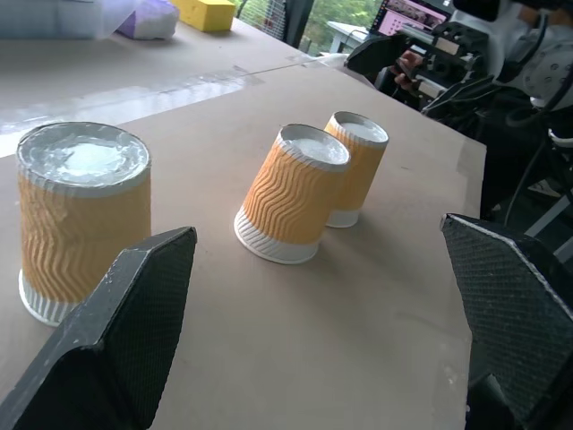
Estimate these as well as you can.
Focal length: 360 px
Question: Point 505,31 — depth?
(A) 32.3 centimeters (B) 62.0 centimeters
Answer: A

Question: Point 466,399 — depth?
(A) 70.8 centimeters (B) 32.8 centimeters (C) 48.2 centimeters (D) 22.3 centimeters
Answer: D

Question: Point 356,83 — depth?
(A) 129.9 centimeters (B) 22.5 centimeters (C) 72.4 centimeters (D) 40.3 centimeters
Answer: C

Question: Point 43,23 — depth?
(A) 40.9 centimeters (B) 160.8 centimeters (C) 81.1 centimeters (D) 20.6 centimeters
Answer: A

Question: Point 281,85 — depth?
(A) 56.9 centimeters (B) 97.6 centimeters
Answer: A

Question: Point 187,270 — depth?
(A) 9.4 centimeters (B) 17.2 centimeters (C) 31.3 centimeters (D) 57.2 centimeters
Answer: A

